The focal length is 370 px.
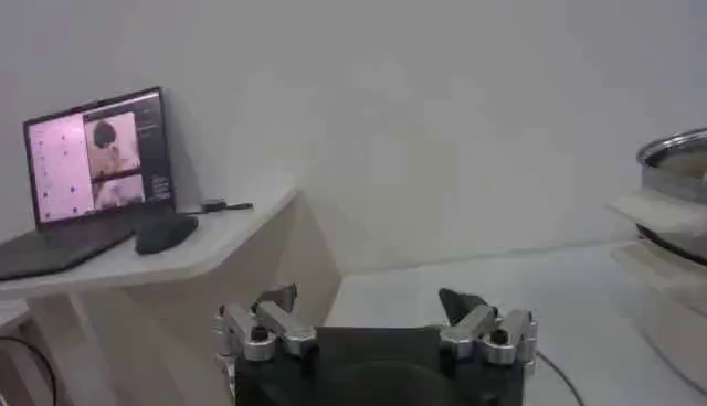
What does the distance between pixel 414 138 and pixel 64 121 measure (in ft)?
2.409

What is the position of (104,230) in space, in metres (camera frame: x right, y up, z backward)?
(-0.438, -0.039, -0.634)

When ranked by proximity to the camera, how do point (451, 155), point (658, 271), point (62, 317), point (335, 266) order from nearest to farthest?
point (658, 271)
point (451, 155)
point (335, 266)
point (62, 317)

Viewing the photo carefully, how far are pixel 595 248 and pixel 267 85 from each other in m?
0.669

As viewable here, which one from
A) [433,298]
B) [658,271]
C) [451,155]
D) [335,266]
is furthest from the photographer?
[335,266]

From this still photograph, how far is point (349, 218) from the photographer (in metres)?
0.728

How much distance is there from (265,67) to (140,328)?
27.04 inches

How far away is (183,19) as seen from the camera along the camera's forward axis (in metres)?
0.681

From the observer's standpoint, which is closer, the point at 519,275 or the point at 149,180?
the point at 519,275

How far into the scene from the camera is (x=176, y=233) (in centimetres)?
49.8

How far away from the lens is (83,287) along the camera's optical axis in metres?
0.445

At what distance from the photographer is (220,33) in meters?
0.677

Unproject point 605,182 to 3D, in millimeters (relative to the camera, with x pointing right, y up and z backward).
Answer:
(443, 44, -638)

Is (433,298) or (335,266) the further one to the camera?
(335,266)

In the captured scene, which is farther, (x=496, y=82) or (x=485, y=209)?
(x=485, y=209)

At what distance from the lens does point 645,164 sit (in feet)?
1.248

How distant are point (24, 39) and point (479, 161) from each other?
943 millimetres

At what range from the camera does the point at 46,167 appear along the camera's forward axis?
778 millimetres

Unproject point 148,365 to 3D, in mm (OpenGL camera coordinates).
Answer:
(-515, -395, -904)

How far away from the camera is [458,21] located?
1.995 ft

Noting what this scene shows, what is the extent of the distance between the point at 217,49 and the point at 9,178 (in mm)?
601

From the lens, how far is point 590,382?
1.288 ft

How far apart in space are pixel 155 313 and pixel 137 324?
6.3cm
